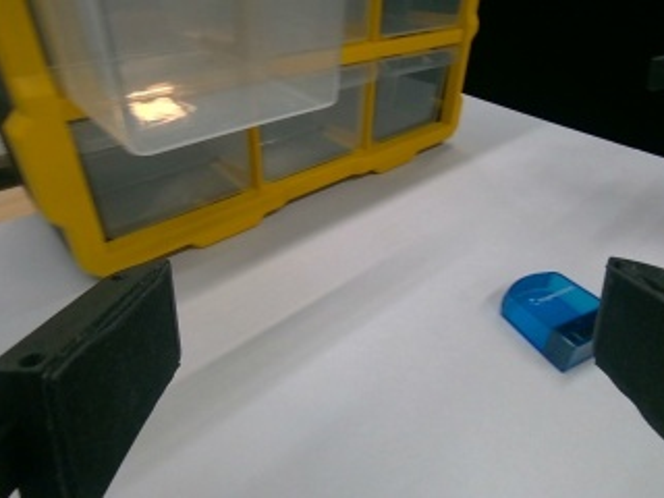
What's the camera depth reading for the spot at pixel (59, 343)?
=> 0.063 m.
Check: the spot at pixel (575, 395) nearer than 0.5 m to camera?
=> Yes.
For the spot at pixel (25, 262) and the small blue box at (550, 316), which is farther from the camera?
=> The spot at pixel (25, 262).
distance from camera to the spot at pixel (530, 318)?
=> 0.265 m.
